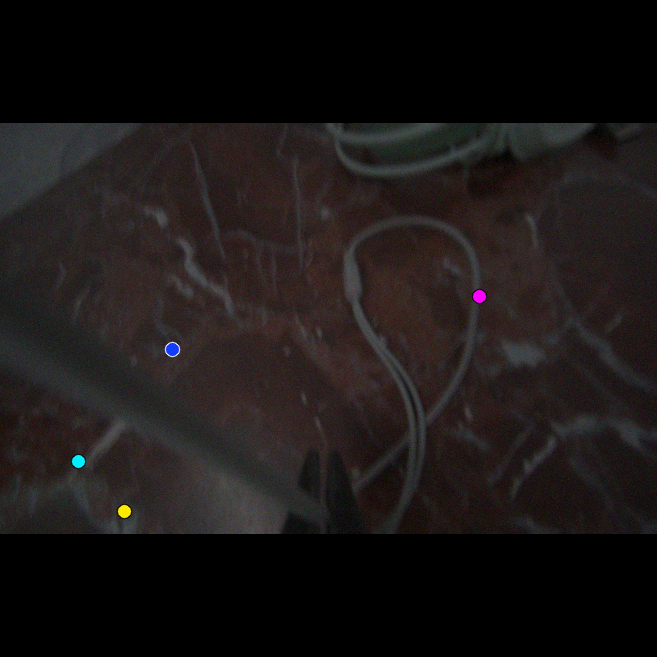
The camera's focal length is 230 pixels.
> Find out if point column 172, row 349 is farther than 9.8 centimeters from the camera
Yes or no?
Yes.
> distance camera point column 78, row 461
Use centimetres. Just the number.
15.7
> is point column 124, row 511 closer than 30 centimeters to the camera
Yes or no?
Yes.
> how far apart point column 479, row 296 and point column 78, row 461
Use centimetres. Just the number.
28.9
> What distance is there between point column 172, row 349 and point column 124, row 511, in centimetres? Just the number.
9.7
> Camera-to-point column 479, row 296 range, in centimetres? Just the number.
15.1
